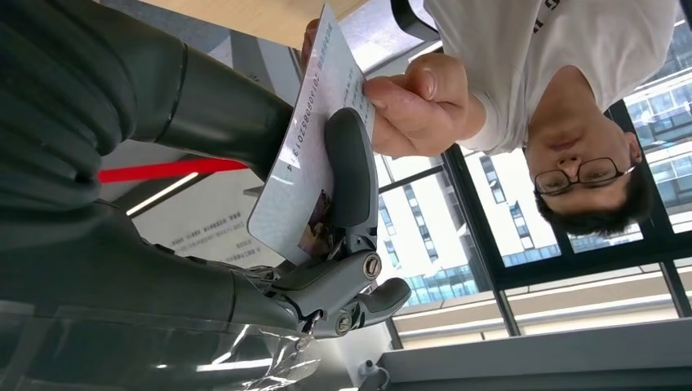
**Question:** For the surface at 655,226 and the surface at 410,362, whose distance to the camera is larger?
**Answer:** the surface at 410,362

**Question:** For the surface at 583,251 and the surface at 671,327, whose distance to the camera is larger?
**Answer:** the surface at 583,251

**Question:** For the surface at 666,167 and the surface at 368,338, whose distance to the camera is larger?
**Answer:** the surface at 368,338

**Question:** How far away does the surface at 156,17 sit from the point where this was shot? Round it. Say it as you would aloud.
**Answer:** one hundred sixty-one centimetres

**Question:** What distance is there between the surface at 410,362 and the surface at 655,226? Round it. Say it as you would aloud.
**Answer:** two hundred sixty-eight centimetres

